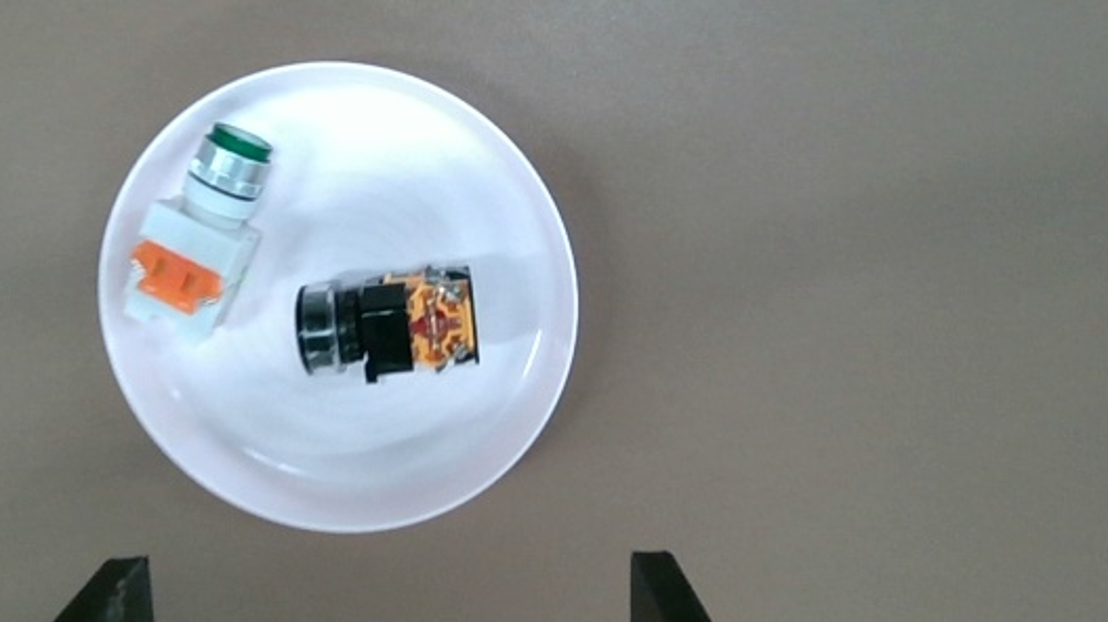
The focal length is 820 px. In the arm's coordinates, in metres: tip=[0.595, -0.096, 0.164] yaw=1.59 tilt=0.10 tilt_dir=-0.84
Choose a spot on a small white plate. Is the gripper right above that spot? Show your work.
Small white plate: at (390, 179)
Spot straight below the gripper: (441, 361)
Error right in the image ≈ -0.021 m
Error up in the image ≈ 0.066 m
Image right, in the arm's axes = (cos(yaw), sin(yaw)) = (cos(1.59), sin(1.59)) = (-0.019, 1.000)
Image up, in the arm's axes = (-sin(yaw), cos(yaw)) = (-1.000, -0.019)
Move = error right · image right + error up · image up = -0.021 · (-0.019, 1.000) + 0.066 · (-1.000, -0.019) = (-0.066, -0.022) m
Target = tip + move = (0.595, -0.096) + (-0.066, -0.022) = (0.529, -0.118) m
Length of the move = √((-0.066)² + (-0.022)²) = 0.070 m
Lined up (within 0.02 m)? 0.070 ≥ 0.02, so no
